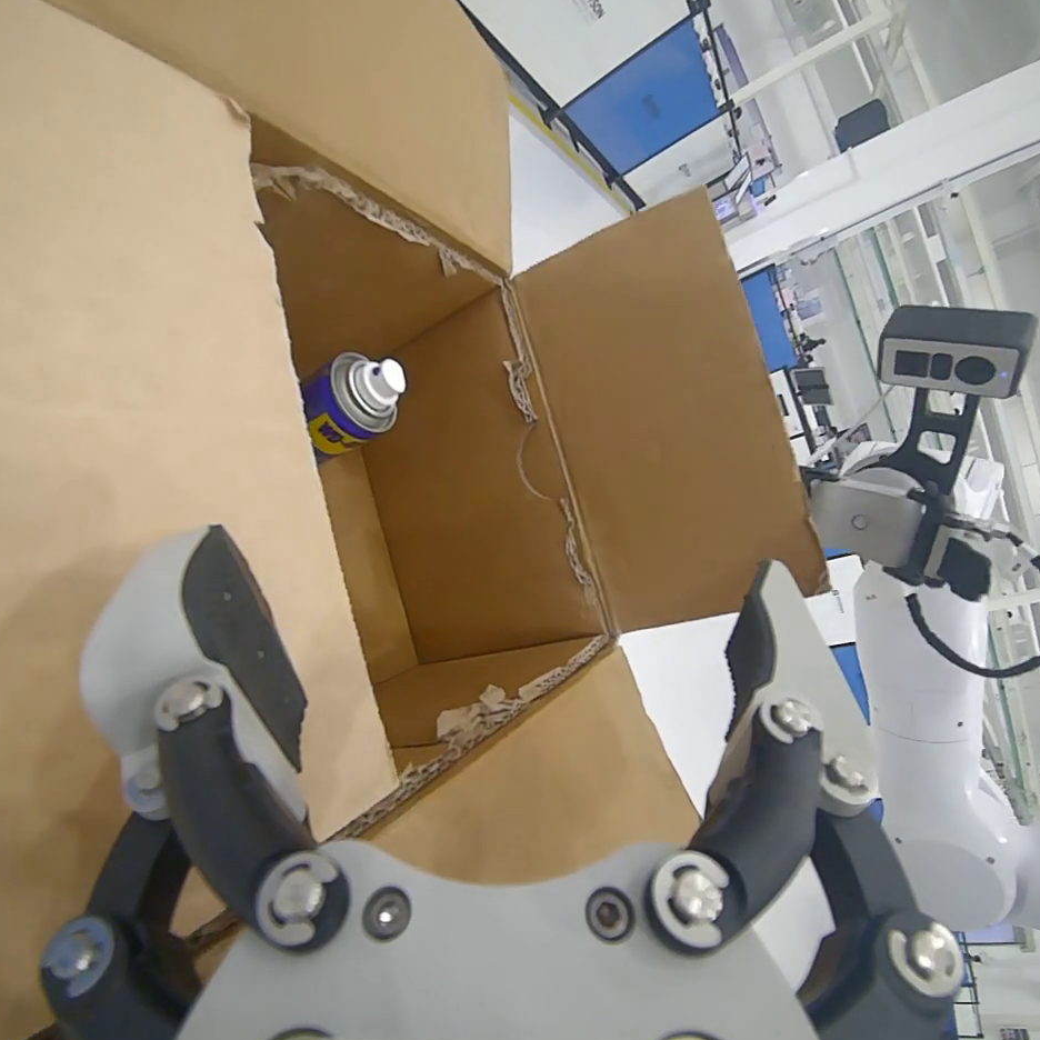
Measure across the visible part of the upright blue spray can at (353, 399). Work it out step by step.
Actual size ~ 4.5 cm
Edges: (335, 358), (372, 439)
Size in pixels = sqrt((372 - 335)**2 + (439 - 358)**2) = 89 px
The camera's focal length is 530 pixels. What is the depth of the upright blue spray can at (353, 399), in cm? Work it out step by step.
Distance from the camera = focal length * actual size / size in pixels = 530 * 4.5 / 89 = 26.8 cm
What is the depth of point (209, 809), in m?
0.069
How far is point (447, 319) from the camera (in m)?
0.347
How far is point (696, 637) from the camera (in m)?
3.120
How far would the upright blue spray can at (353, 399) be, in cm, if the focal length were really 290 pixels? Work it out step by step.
Distance from the camera = focal length * actual size / size in pixels = 290 * 4.5 / 89 = 14.7 cm
